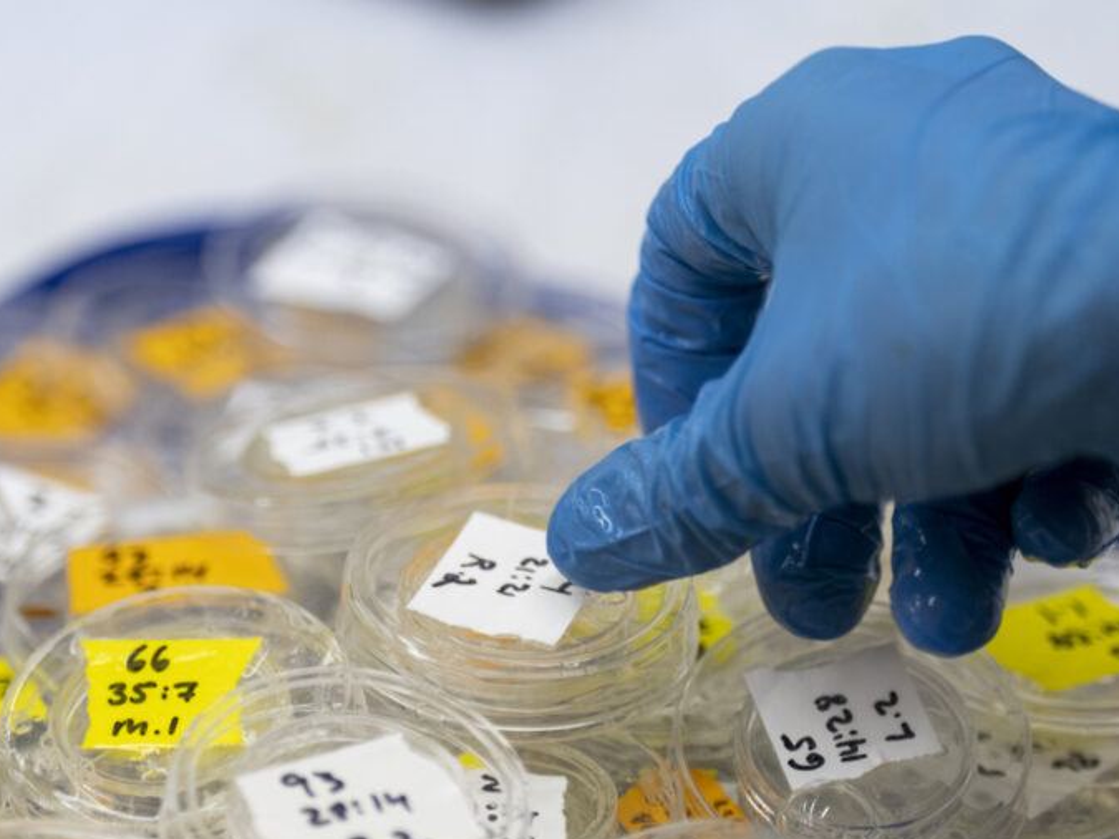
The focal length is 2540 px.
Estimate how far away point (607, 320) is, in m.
0.619
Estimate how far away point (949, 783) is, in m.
0.425
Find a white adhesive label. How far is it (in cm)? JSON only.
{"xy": [358, 811], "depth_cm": 39.9}
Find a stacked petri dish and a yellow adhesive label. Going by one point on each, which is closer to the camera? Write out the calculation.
Stacked petri dish: at (355, 818), depth ≈ 39.8 cm
Yellow adhesive label: at (168, 567), depth ≈ 47.5 cm
Comparison: 39.8 < 47.5
Answer: stacked petri dish
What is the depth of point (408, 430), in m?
0.490
